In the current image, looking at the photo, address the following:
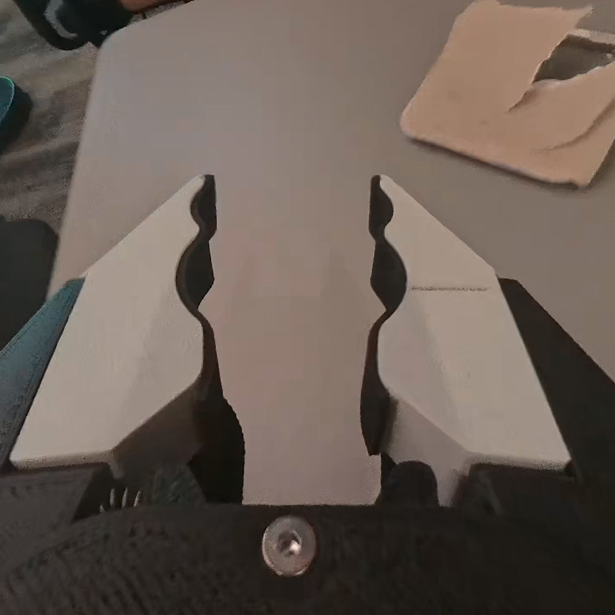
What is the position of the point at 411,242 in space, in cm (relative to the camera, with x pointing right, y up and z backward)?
(2.3, 1.6, -10.3)

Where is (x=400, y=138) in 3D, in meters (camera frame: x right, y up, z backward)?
(0.069, 0.128, -0.327)

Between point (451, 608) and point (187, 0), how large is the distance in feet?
1.993

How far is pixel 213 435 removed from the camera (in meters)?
0.308

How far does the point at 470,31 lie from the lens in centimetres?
31.2

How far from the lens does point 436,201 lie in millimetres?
305

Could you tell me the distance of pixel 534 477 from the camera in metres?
0.066

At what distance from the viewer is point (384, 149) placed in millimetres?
328

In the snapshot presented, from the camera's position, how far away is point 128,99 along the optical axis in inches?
17.33

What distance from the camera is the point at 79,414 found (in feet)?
0.234

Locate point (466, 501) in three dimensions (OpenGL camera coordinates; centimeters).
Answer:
(2.2, -2.5, -7.3)

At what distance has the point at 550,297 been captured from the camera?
0.268 meters

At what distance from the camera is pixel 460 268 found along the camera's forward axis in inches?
3.80
